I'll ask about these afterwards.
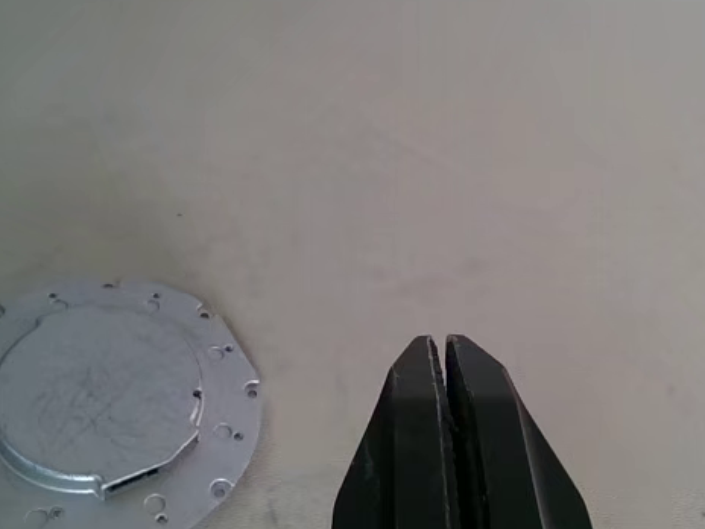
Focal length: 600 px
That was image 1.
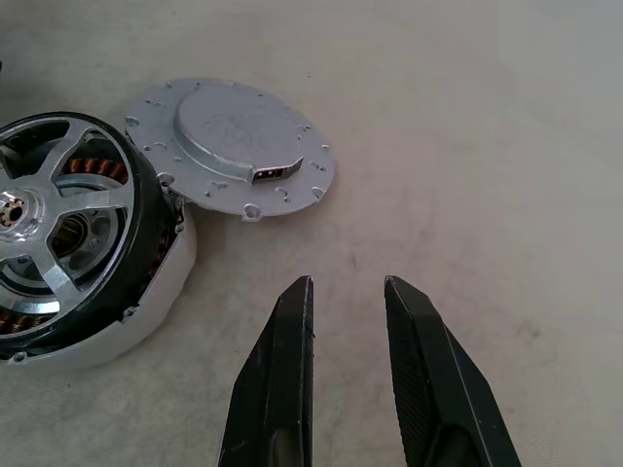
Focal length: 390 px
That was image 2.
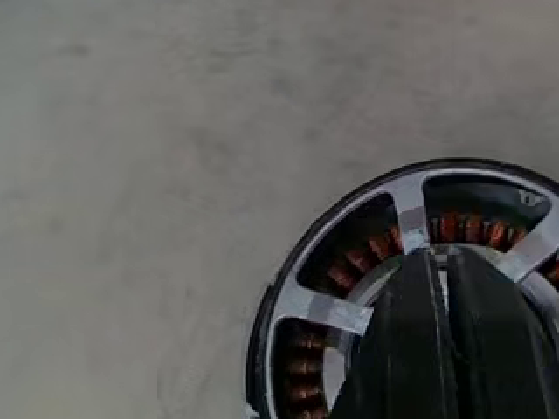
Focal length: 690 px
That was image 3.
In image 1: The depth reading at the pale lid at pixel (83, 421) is 17.4 cm.
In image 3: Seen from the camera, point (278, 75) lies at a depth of 23.0 cm.
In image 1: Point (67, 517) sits 16.5 cm from the camera.
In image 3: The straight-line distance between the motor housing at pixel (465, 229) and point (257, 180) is 9.6 cm.
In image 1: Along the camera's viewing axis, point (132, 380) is 18.4 cm out.
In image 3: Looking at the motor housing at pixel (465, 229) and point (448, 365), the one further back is the motor housing at pixel (465, 229).
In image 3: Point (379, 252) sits 12.6 cm from the camera.
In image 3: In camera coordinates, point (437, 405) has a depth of 6.7 cm.
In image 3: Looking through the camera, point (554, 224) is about 11.9 cm away.
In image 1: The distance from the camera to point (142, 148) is 25.6 cm.
